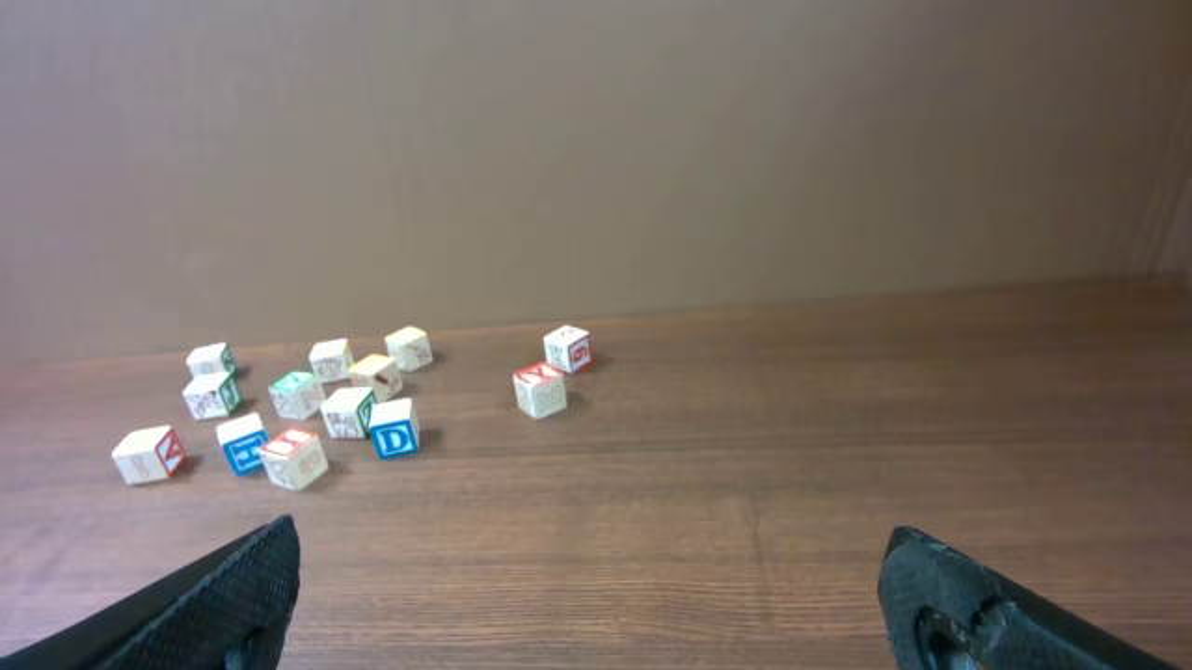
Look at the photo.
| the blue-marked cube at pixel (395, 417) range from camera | 43.9 cm |
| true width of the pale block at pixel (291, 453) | 3.9 cm |
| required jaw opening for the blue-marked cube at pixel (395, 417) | 3.4 cm |
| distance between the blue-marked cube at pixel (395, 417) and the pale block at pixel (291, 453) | 7.2 cm |
